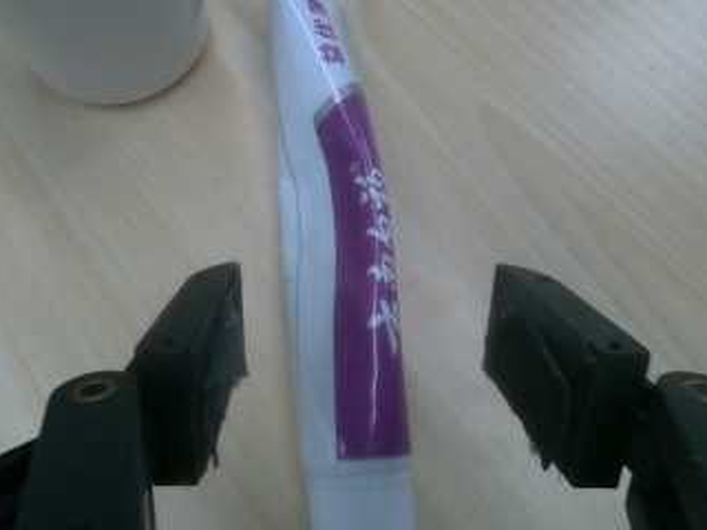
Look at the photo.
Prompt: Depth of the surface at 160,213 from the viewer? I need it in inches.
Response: 6.5

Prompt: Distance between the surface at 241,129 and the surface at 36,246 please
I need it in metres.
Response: 0.084

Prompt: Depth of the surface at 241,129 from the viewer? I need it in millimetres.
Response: 179

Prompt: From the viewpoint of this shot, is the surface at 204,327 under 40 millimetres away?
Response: No.

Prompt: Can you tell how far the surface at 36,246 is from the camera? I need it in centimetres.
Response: 16.0

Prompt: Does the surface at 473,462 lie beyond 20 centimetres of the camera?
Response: No.

